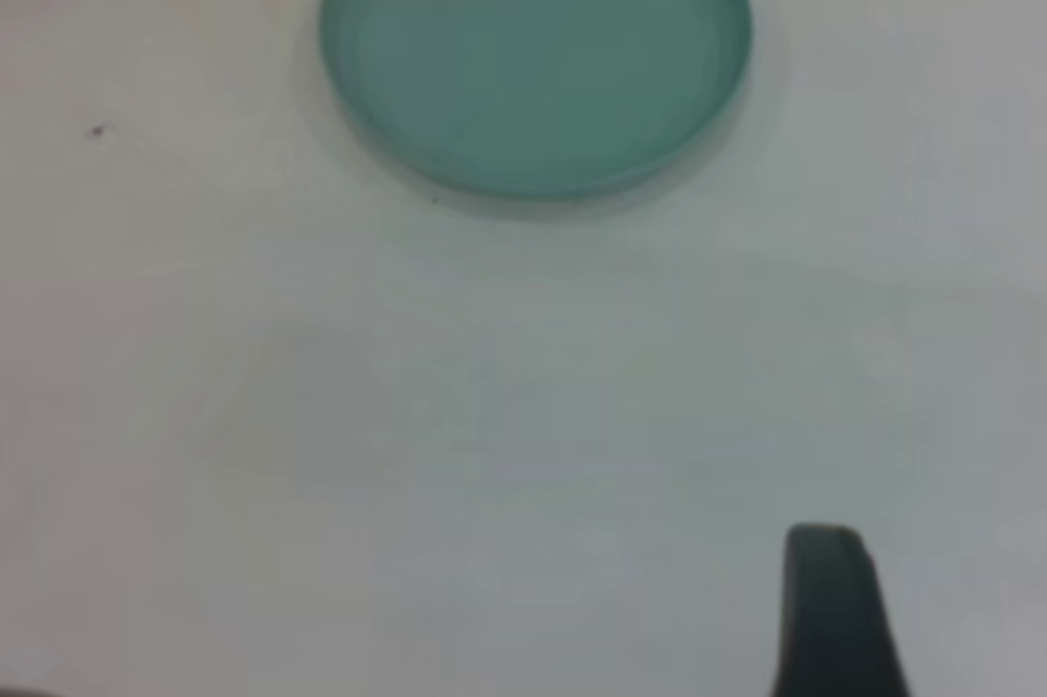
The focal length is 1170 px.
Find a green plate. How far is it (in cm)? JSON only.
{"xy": [535, 31], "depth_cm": 57.6}
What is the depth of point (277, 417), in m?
0.469
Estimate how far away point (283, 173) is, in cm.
53.2
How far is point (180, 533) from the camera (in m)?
0.442
